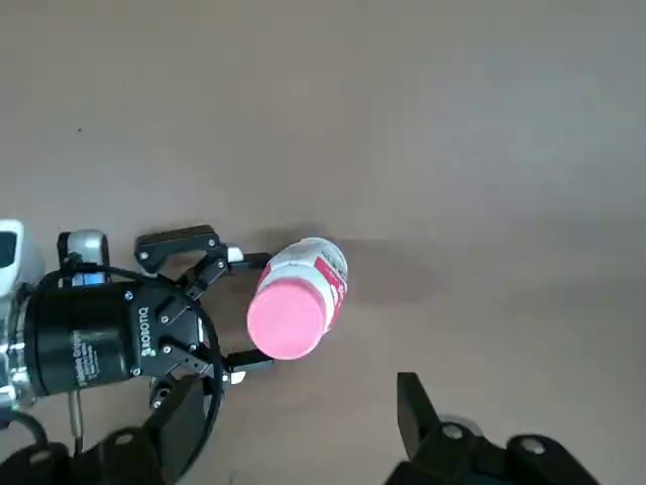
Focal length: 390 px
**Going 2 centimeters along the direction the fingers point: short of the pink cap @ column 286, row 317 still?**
Yes.

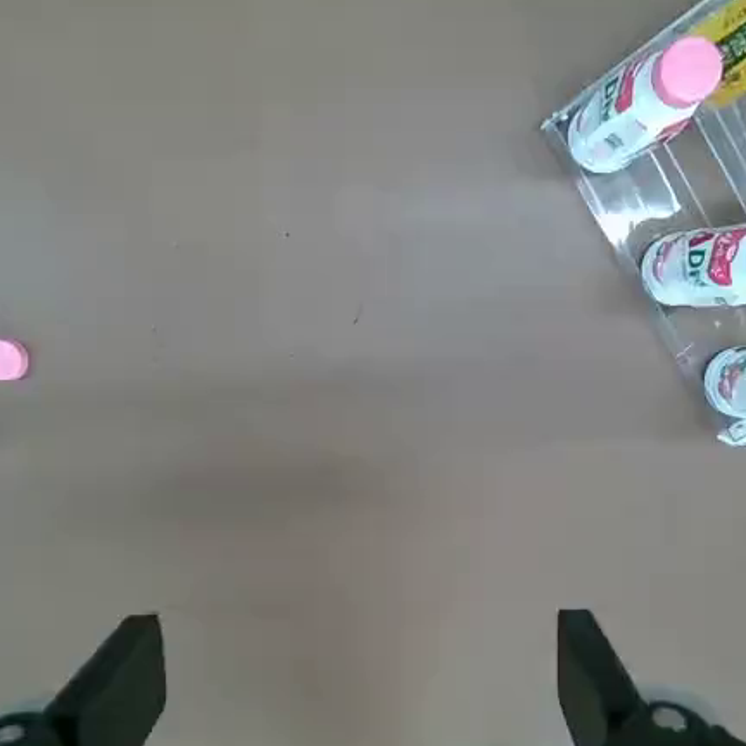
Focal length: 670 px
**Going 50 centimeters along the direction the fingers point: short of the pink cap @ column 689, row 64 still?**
No.

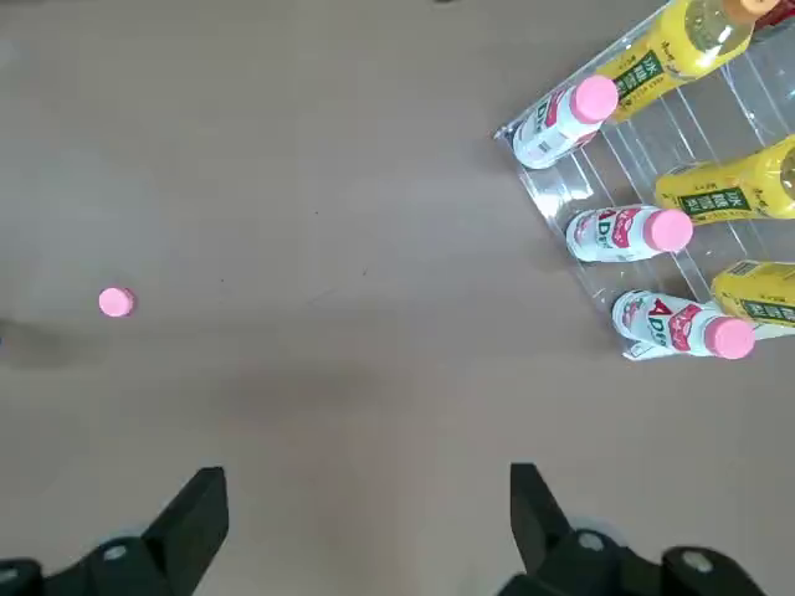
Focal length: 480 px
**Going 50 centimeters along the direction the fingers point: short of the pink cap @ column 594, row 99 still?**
No.

